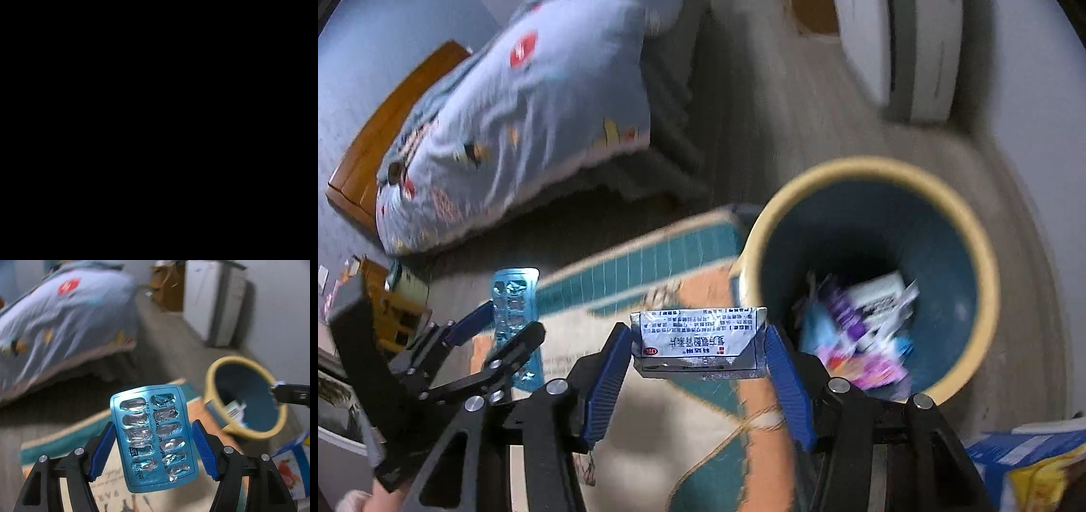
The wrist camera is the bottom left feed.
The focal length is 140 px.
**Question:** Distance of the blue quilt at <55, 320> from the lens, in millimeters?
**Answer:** 290 mm

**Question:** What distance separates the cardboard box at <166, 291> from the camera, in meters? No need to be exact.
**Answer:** 1.04 m

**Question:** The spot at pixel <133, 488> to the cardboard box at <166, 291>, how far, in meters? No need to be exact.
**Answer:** 1.36 m

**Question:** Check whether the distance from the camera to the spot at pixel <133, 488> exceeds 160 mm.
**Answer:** no

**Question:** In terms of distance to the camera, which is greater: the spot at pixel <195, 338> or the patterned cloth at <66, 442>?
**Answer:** the spot at pixel <195, 338>

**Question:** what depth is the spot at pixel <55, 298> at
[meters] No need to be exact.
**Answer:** 0.27 m

